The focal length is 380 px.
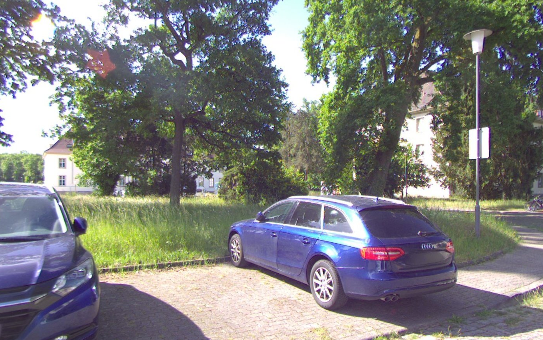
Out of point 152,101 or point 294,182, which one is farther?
point 294,182

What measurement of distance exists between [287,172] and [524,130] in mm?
22096

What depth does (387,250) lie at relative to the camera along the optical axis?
4615 millimetres

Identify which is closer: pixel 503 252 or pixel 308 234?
pixel 308 234

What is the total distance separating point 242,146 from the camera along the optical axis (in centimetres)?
2981

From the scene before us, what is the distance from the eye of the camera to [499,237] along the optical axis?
10128mm

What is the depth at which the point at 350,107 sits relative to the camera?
2247cm

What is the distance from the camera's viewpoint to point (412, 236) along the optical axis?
483 centimetres

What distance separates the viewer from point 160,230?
27.8 ft

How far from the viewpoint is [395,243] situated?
464cm

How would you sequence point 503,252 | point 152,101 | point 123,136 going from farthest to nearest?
point 123,136, point 152,101, point 503,252

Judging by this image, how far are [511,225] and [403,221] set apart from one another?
1181 cm

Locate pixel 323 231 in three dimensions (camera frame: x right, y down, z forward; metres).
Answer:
(0.71, 0.81, 5.26)

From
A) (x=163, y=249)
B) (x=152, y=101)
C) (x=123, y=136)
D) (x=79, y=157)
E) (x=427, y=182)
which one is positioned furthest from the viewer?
(x=123, y=136)

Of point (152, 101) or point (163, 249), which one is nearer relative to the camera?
point (163, 249)

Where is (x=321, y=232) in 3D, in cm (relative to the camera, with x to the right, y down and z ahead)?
(67, 82, 520)

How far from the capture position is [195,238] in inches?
336

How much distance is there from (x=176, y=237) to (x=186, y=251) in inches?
19.7

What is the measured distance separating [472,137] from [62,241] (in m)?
10.0

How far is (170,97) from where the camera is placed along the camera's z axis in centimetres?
1696

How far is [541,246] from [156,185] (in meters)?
38.4

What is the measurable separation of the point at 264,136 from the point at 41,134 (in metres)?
32.7

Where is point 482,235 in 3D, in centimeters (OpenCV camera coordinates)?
(535, 162, 1000)
